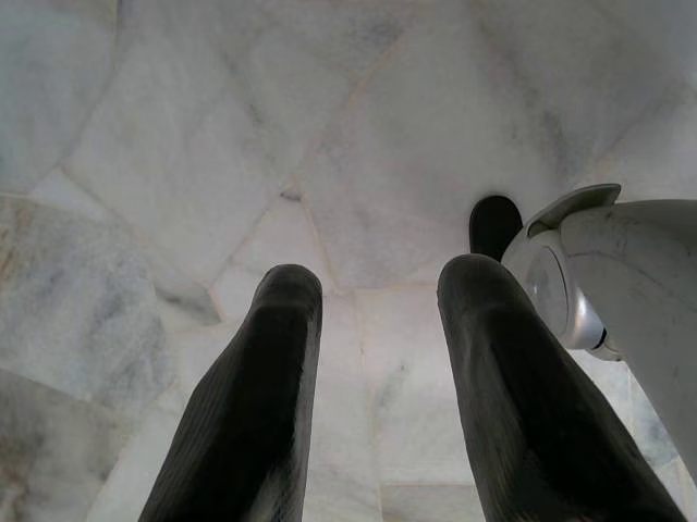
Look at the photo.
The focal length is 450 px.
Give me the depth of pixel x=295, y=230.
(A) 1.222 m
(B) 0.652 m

B

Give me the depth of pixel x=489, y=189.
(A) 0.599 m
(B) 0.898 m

A

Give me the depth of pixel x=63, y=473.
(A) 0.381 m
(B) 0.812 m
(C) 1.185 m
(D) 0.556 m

B

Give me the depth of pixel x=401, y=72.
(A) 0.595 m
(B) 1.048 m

A

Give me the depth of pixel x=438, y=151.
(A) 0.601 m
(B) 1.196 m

A

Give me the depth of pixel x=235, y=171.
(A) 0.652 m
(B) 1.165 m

A

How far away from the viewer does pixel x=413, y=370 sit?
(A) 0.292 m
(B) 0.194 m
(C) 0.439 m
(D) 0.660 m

D

